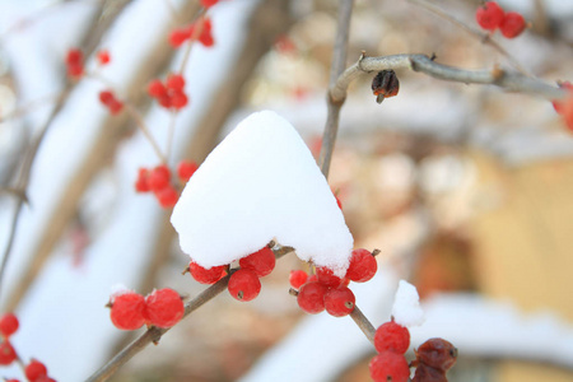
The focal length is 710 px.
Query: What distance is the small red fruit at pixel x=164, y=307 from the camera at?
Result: approx. 14.9 cm
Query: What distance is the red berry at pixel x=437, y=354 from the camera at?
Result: approx. 14.0 cm
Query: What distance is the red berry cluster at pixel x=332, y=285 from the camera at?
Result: approx. 15.7 cm
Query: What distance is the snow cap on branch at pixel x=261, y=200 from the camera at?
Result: approx. 14.7 cm
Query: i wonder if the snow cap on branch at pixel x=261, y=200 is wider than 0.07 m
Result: no
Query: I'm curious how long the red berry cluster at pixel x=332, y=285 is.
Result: approx. 1.9 cm
